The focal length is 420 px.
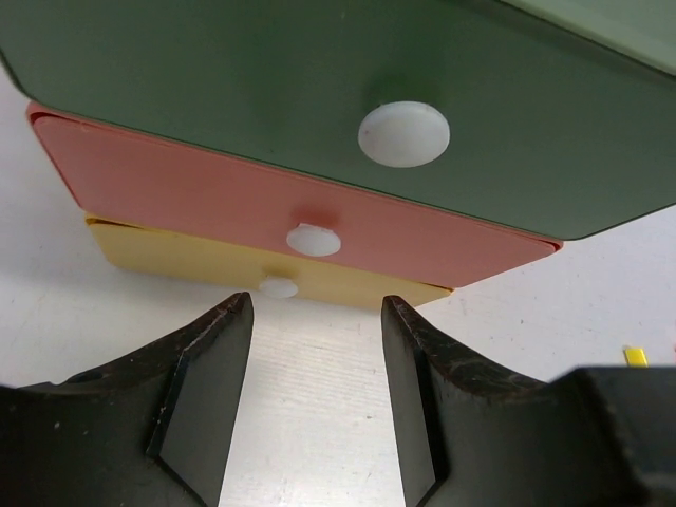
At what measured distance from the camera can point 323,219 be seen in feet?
0.509

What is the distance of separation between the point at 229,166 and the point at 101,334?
0.158 meters

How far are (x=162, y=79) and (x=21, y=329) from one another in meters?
0.193

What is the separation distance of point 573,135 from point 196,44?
0.294 ft

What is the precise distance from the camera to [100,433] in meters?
0.055

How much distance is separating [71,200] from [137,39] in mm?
200

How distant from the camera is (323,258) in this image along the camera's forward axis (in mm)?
192

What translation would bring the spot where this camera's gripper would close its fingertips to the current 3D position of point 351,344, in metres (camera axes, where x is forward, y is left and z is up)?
(0.126, -0.019, -0.041)

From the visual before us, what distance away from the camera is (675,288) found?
15.79 inches

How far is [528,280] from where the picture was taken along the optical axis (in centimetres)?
34.4

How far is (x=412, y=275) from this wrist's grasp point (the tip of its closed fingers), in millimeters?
69

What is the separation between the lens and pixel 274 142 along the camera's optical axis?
0.374ft

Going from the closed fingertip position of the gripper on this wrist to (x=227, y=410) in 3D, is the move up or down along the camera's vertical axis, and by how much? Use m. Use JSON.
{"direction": "down", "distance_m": 0.026}

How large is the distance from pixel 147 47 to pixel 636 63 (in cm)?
9.9

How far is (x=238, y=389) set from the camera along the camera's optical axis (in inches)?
5.07

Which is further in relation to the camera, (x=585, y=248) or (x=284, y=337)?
(x=585, y=248)

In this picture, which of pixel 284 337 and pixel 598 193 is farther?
pixel 284 337

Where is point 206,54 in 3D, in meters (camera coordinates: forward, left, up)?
(0.088, 0.026, 0.043)

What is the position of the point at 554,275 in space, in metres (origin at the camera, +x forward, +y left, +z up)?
(0.355, -0.193, -0.015)

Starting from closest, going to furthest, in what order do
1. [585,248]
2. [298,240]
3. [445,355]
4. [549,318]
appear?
[445,355] < [298,240] < [549,318] < [585,248]

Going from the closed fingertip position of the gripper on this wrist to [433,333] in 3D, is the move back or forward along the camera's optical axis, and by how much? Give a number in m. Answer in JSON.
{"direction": "back", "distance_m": 0.046}

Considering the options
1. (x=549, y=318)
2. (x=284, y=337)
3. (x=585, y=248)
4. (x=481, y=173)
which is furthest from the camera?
(x=585, y=248)

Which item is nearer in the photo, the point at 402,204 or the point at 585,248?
the point at 402,204

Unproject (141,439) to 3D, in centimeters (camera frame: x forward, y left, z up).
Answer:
(6.5, 3.0, -2.9)

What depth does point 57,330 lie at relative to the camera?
8.82 inches

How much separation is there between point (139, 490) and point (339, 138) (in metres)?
0.089

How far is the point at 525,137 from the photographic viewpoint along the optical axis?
10.3 centimetres
